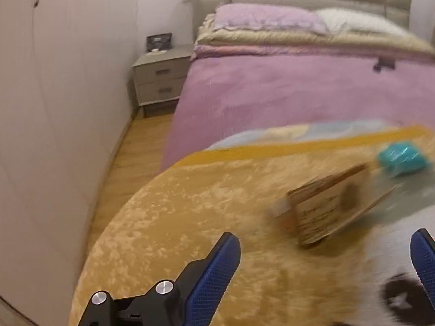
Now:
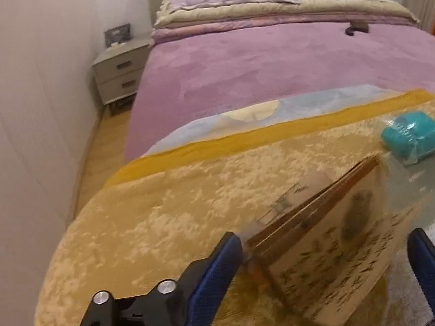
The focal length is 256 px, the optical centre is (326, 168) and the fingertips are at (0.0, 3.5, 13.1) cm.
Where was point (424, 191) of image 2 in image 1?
[401, 197]
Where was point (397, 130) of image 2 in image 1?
[389, 153]
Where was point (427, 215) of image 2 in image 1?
[399, 213]
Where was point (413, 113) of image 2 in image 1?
[406, 142]
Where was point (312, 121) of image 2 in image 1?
[330, 142]
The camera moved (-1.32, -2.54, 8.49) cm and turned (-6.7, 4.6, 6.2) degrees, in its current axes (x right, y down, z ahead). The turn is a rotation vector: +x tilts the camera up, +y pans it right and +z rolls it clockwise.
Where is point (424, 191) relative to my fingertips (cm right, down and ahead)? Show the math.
Match in image 1: (401, 197)
Lens distortion: small
With the camera's turn undone = (401, 197) rotated by (6.7, -4.6, -6.2) degrees = (380, 160)
Parallax in x = 380 - 424 = -44 px
Pixels from centre = 380 - 326 = 54 px
Depth = (focal length * move right - pixels from centre * move ahead) / parallax = (256 * (-1.32) - 54 * 8.49) / (-44) = (-337.92 - 458.46) / (-44) = -796.38 / (-44) = 18.1 cm
Right of the camera: about 7.4 cm
Down from the camera: about 1.7 cm
Offset = (right, down, depth) - fingertips = (7.4, 1.7, 18.1) - (0.0, 3.5, 13.1) = (7.4, -1.8, 5.0) cm
Between the fingers? no
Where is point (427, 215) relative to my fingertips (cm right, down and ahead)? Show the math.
Match in image 1: (399, 213)
Lens distortion: small
With the camera's turn undone = (399, 213) rotated by (6.7, -4.6, -6.2) degrees = (379, 175)
Parallax in x = 379 - 427 = -48 px
Pixels from centre = 379 - 326 = 53 px
Depth = (focal length * move right - pixels from centre * move ahead) / parallax = (256 * (-1.32) - 53 * 8.49) / (-48) = (-337.92 - 449.97) / (-48) = -787.89 / (-48) = 16.4 cm
Right of the camera: about 7.0 cm
Down from the camera: about 3.2 cm
Offset = (right, down, depth) - fingertips = (7.0, 3.2, 16.4) - (0.0, 3.5, 13.1) = (7.0, -0.3, 3.3) cm
Between the fingers? no
